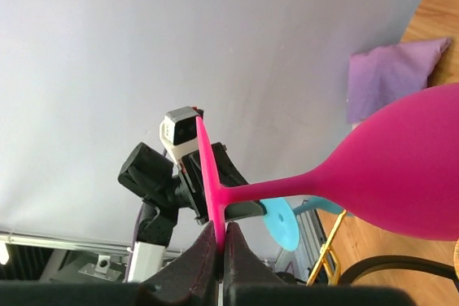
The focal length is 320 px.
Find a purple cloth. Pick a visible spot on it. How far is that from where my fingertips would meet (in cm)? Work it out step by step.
Where the fingertips would meet: pixel (223, 230), depth ≈ 14.9 cm
Purple cloth: pixel (385, 74), depth ≈ 56.1 cm
Ahead = object depth − fingertip depth = 56.1 − 14.9 = 41.2 cm
Right of the fingertips ≈ 27.0 cm
Down from the fingertips ≈ -22.3 cm
Distance = √(ahead² + right² + down²) = √(41.2² + 27.0² + (-22.3)²) = 54.1 cm
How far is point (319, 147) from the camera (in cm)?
84.2
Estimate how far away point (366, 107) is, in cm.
58.8
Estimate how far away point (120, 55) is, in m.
0.669
